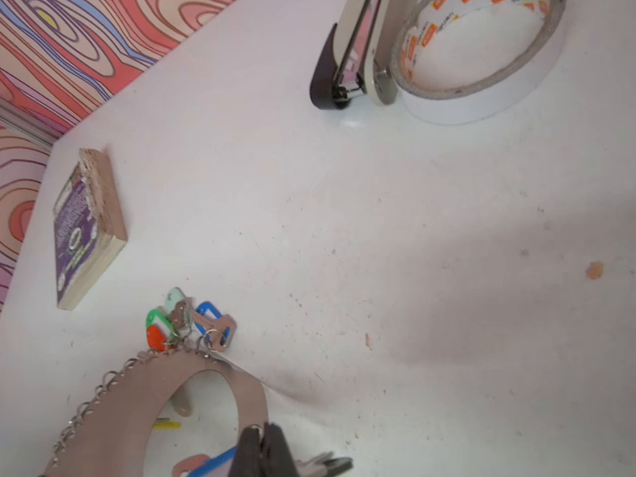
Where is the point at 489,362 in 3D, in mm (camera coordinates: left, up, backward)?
(-82, -58, -185)

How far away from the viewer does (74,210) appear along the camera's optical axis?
42.7cm

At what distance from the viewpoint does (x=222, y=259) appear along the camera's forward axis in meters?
0.297

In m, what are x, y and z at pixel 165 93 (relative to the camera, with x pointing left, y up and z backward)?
(0.221, 0.196, -0.463)

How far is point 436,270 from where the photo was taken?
8.31 inches

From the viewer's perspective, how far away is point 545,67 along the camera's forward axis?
8.47 inches

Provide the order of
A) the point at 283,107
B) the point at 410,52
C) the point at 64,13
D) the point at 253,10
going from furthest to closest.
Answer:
the point at 64,13, the point at 253,10, the point at 283,107, the point at 410,52

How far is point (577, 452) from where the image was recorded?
0.161 m

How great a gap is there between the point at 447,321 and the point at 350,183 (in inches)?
4.38

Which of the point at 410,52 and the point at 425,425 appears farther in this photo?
the point at 410,52

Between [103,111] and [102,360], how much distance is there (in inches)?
17.71

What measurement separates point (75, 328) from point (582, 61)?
0.513 m

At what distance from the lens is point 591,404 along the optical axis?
0.164 meters

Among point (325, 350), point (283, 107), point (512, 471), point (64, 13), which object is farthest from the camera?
point (64, 13)

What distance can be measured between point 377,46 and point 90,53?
546 millimetres

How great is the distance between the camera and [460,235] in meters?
0.212

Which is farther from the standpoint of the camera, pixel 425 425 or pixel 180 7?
pixel 180 7

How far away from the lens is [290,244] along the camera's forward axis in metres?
0.266

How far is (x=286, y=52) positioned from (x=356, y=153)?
157mm

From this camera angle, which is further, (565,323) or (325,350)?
(325,350)

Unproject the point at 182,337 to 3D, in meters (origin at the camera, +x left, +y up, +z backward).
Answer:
(0.123, -0.083, -0.286)

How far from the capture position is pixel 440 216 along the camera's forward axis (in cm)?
22.1

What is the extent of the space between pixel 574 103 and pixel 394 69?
98 mm
